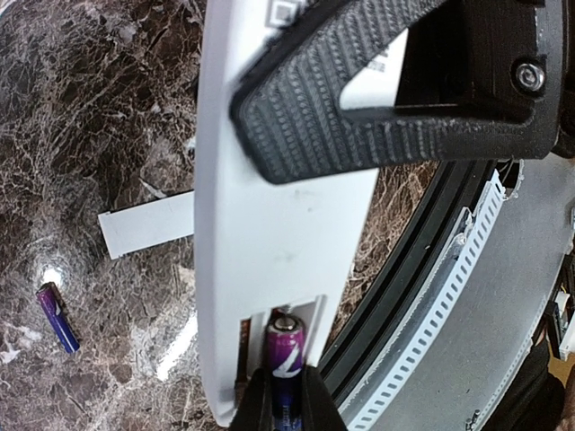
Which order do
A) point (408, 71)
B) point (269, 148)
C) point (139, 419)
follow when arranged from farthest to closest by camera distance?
point (139, 419), point (408, 71), point (269, 148)

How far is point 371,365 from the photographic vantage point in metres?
0.250

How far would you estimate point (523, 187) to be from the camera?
1.072 feet

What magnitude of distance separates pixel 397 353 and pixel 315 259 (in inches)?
9.92

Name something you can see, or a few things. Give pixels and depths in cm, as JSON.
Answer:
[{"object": "small white cover plate", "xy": [144, 223], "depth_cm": 16.1}, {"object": "white remote control", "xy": [269, 224], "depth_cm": 5.6}, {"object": "purple battery", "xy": [286, 346], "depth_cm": 7.8}]

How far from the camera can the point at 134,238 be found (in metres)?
0.159

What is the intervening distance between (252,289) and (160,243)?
12.2 cm

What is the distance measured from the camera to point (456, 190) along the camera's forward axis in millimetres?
264

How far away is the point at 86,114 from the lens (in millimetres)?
142

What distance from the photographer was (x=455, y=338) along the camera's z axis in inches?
11.81

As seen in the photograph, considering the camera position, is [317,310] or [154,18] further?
[154,18]

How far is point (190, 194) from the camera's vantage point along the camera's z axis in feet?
0.555

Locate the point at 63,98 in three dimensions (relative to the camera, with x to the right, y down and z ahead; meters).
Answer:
(-0.122, -0.066, 0.135)

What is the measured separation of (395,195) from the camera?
0.232 metres

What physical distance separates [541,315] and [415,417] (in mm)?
394

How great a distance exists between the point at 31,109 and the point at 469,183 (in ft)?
1.193

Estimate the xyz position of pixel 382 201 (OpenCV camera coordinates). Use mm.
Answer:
(78, -11, 227)

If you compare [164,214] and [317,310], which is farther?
[164,214]
